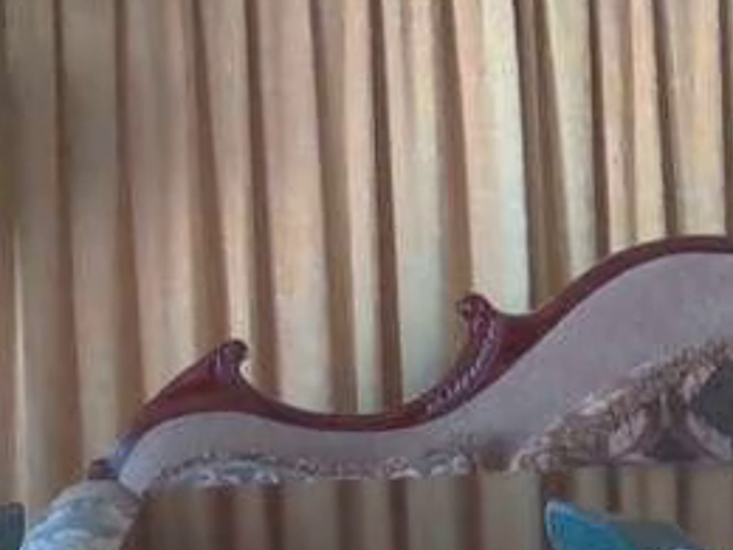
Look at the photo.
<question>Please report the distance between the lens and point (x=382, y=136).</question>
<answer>Around 3.14 m</answer>
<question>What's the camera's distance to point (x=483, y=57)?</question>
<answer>Around 3.11 m</answer>
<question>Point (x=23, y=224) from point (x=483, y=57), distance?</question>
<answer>Around 1.35 m</answer>
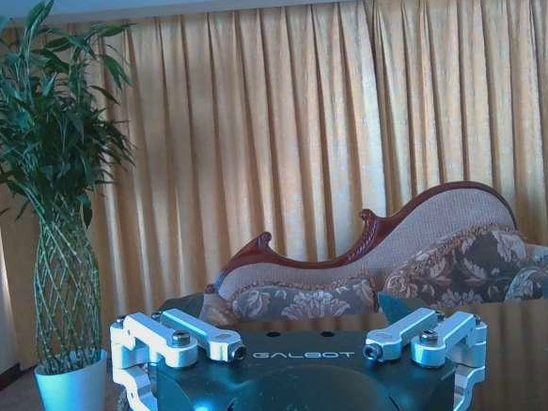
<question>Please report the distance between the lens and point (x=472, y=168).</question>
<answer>Around 2.57 m</answer>
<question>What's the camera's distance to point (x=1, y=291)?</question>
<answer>Around 2.45 m</answer>
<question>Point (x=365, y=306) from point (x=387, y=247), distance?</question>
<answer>Around 0.39 m</answer>
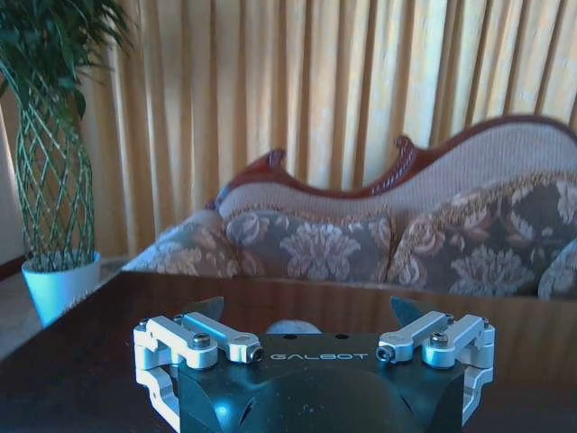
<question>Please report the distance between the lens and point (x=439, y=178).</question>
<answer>Around 1.55 m</answer>
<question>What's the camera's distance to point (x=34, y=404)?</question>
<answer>Around 0.29 m</answer>
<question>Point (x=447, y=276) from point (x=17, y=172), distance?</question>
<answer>Around 1.83 m</answer>
